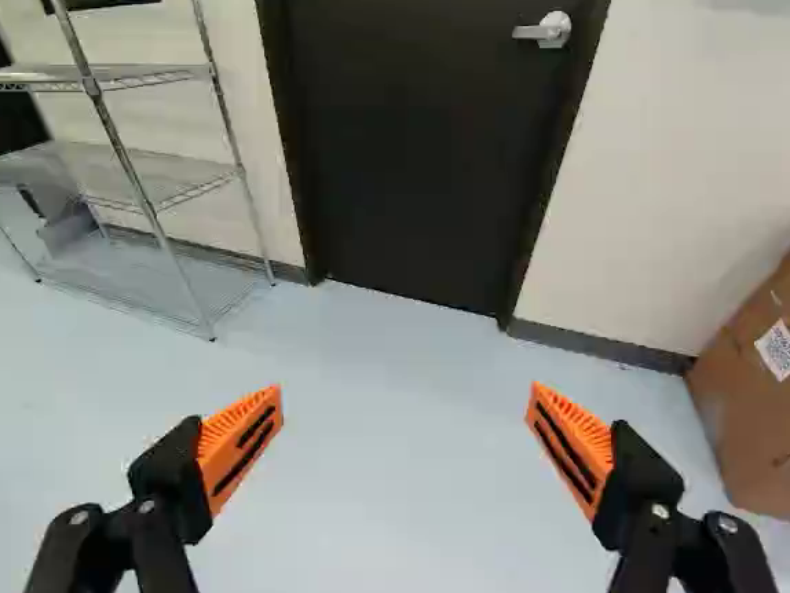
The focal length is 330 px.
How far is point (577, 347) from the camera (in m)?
1.285
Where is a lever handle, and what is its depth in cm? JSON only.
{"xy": [549, 30], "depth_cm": 80.2}
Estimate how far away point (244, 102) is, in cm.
116.9
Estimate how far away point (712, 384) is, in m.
1.029
